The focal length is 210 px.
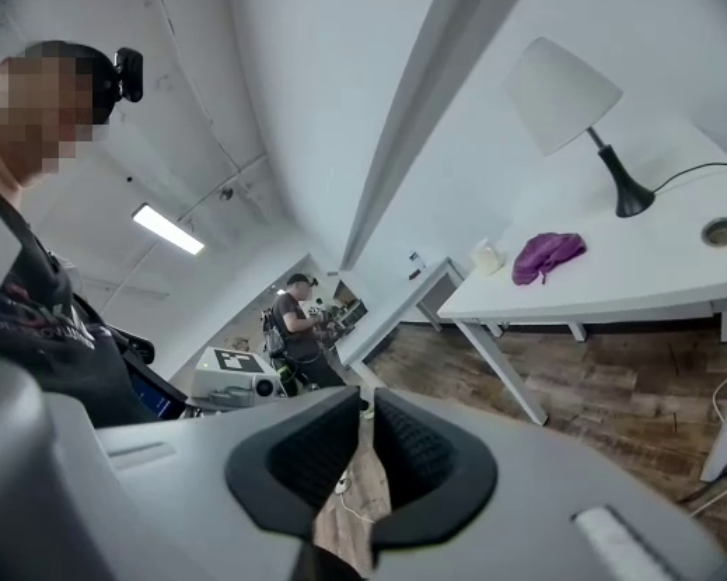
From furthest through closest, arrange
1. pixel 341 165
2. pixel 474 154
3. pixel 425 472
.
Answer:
pixel 341 165 > pixel 474 154 > pixel 425 472

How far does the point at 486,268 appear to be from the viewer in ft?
1.977

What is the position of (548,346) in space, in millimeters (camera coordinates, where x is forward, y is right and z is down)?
(950, 1052, 327)

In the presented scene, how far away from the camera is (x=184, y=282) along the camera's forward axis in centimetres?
304.1

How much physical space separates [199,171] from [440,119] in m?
2.424

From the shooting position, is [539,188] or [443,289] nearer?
[539,188]

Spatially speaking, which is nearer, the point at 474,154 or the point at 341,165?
the point at 474,154

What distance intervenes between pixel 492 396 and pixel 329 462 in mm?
1336

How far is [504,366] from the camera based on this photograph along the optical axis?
25.74 inches

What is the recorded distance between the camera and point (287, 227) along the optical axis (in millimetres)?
3596

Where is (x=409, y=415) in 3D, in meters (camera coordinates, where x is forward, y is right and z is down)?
(0.079, 0.019, 0.051)

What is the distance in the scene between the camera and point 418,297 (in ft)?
4.337

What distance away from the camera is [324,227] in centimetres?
256.9

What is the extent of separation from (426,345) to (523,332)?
114.5 cm

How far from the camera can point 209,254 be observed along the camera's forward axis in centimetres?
317.5

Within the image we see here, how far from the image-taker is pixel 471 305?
21.72 inches

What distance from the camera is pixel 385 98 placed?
68.6cm

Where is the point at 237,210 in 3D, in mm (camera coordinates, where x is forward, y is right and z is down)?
(2776, -1889, -1183)

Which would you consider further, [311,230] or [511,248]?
[311,230]

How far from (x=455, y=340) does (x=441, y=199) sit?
1.320m

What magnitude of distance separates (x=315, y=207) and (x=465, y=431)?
2.495 m

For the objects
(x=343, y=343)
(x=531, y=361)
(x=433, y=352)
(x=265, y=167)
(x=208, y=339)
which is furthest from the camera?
(x=208, y=339)

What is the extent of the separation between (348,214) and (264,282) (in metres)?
2.346
